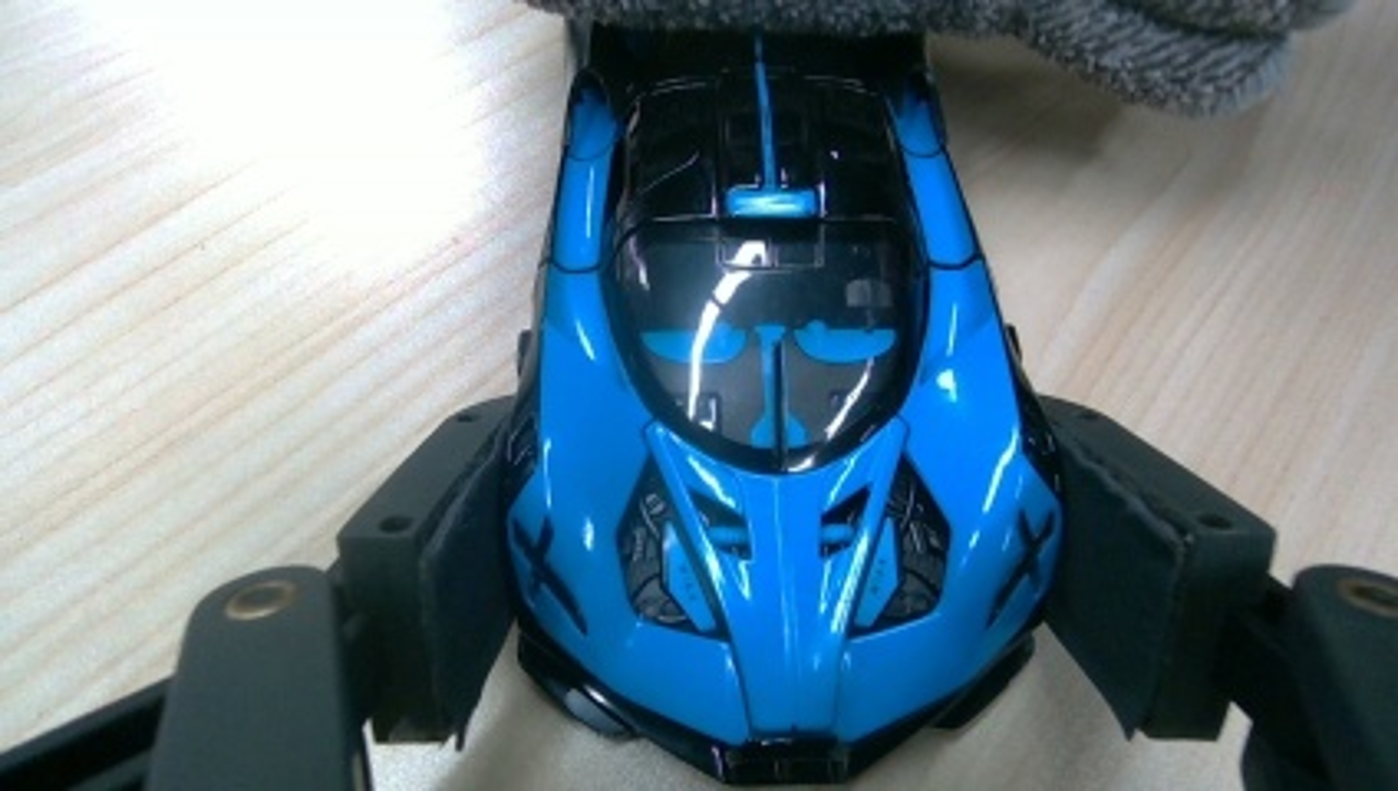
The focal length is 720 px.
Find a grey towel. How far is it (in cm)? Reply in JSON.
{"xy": [1185, 57], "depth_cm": 10.9}
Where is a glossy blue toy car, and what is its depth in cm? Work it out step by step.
Position in the image: (783, 522)
Edges: (518, 397), (1045, 419)
Size in pixels = √((1045 − 518)² + (419 − 397)²) = 527 px
Physical size ≈ 6.0 cm
Depth = focal length × physical size ÷ size in pixels = 720 × 6.0 ÷ 527 = 8.2 cm
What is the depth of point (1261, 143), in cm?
14.9
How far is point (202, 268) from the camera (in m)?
0.131
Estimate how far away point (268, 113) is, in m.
0.153
